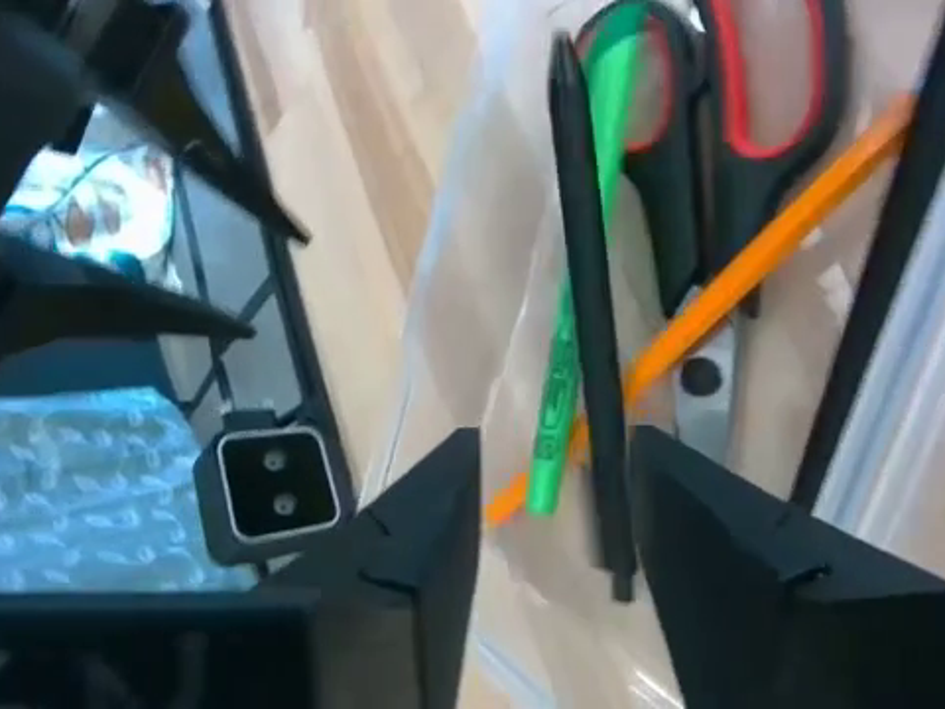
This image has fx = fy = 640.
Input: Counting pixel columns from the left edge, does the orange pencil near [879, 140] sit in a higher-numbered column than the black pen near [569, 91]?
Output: yes
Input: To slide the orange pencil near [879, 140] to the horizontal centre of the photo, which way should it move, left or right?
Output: left
